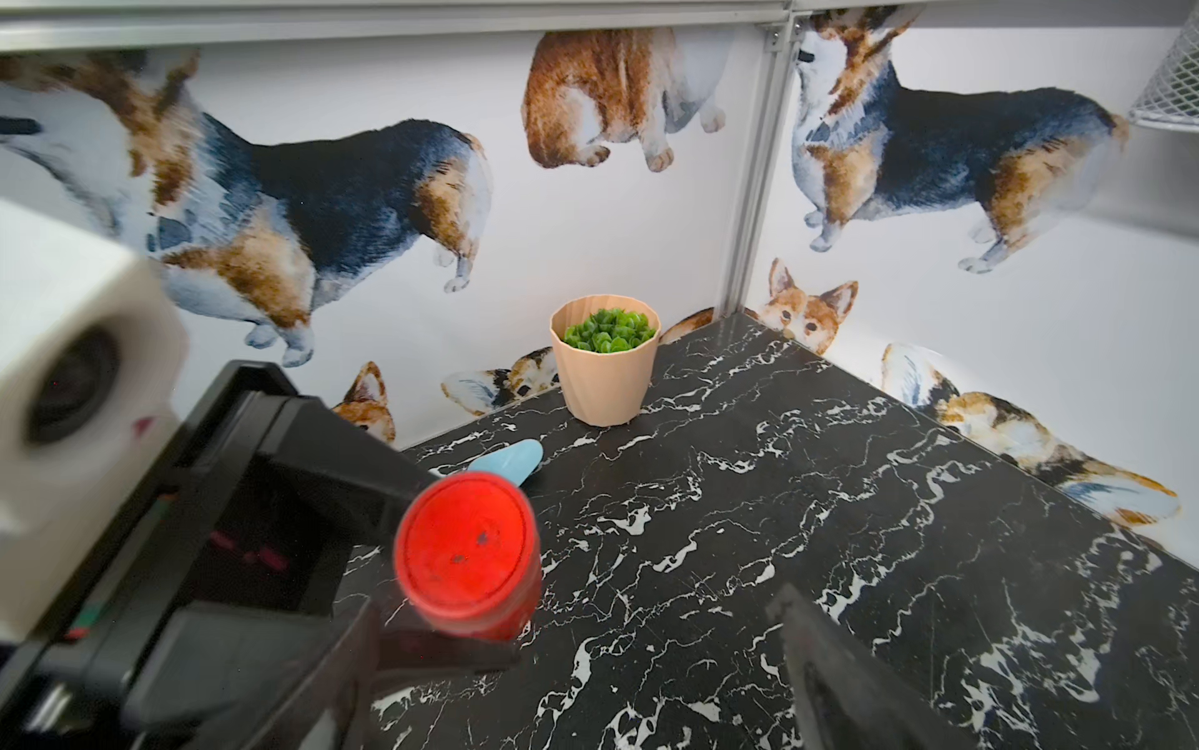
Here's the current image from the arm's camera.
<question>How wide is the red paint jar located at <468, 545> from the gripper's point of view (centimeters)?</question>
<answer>3.2 cm</answer>
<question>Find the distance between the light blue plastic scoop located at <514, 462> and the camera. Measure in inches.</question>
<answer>18.9 in</answer>
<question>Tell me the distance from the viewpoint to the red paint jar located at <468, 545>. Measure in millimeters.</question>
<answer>94 mm</answer>
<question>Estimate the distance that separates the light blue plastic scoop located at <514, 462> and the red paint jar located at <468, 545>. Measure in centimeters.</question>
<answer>39.4 cm</answer>
